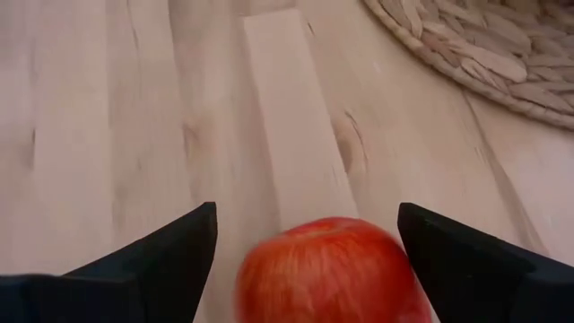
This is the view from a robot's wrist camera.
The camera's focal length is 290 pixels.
The point at <182, 233> appears at a camera distance of 3 inches.
In this photo, of the point at <482, 156> and the red apple seen at <332, 268>, the one closer to the camera is the red apple seen at <332, 268>.
From the lens, the point at <480, 150> is about 7 inches away.
